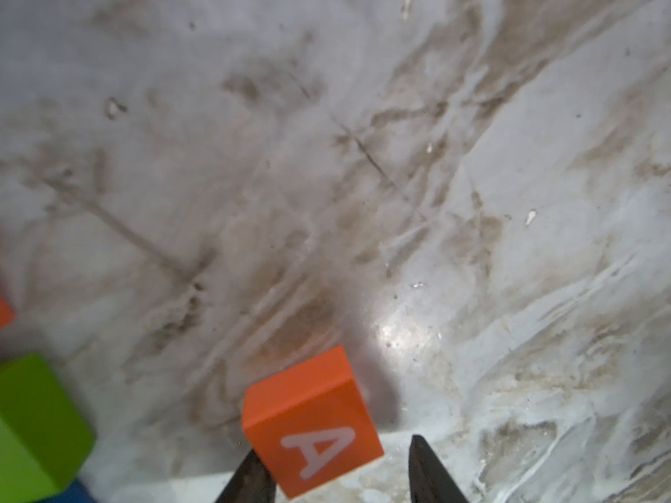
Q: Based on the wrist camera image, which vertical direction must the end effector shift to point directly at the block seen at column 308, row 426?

Up, in the image.

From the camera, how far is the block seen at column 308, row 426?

The block seen at column 308, row 426 sits about 3.0in away.

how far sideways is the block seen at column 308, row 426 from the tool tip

Roughly 0.4in to the left.

